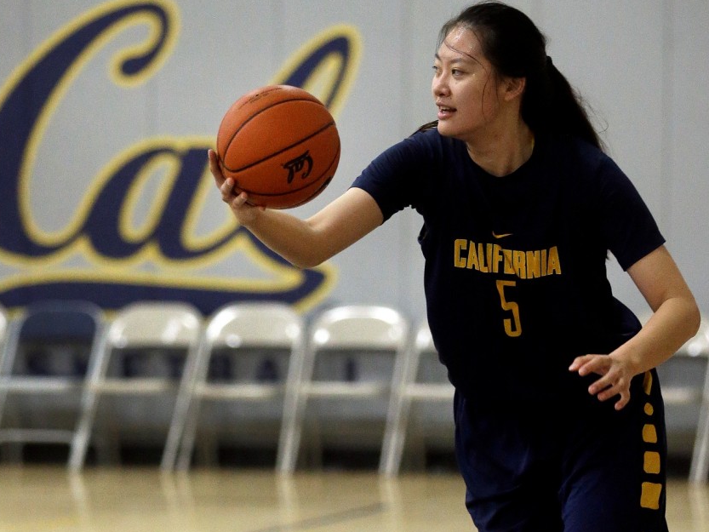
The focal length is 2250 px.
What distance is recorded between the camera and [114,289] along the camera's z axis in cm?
1569

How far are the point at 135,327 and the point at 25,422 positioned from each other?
134 centimetres

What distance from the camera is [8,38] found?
16.0 m

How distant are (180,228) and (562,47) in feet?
9.92

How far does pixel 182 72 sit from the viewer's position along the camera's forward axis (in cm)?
1563

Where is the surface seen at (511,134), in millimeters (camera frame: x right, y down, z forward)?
(340, -285, 4858)

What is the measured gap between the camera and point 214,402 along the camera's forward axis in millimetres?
15111

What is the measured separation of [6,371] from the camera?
15.3 metres

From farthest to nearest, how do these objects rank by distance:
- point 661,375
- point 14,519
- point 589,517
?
point 661,375 → point 14,519 → point 589,517

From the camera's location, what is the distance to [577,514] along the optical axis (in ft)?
14.8

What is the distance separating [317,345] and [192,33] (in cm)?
263

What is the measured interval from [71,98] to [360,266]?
8.35ft

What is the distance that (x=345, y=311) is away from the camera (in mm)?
14566

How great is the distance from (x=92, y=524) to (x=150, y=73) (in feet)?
19.9

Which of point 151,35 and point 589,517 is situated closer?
point 589,517

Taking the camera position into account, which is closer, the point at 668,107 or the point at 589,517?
the point at 589,517

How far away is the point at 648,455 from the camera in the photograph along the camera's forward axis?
4651mm

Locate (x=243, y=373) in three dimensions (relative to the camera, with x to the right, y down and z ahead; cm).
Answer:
(-74, 72, 1512)

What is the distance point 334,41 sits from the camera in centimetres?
1515

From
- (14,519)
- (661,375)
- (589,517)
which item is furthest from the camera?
(661,375)

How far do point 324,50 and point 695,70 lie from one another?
8.49 feet

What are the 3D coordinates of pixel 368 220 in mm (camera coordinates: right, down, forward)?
(29, -99, 4867)

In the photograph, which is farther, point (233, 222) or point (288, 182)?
point (233, 222)
